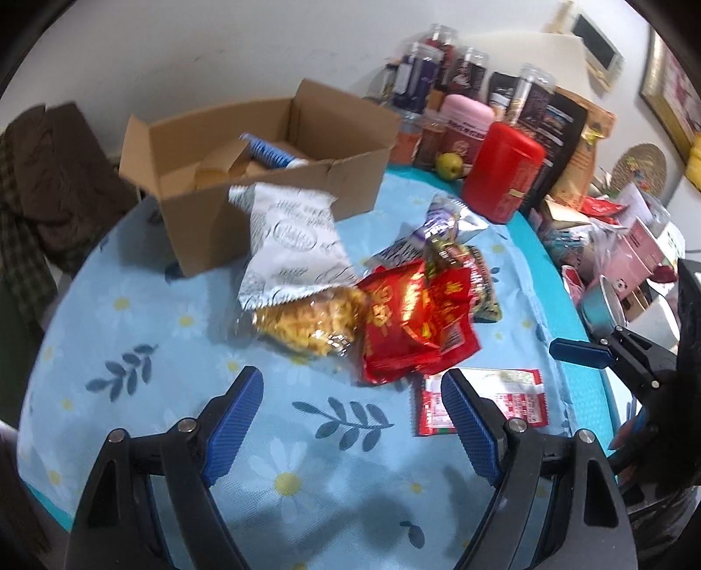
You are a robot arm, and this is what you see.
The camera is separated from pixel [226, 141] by 333 mm.
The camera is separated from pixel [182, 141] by 283 mm.
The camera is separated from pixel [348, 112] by 280 mm.
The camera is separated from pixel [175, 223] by 164 mm.
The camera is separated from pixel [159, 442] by 60 mm.
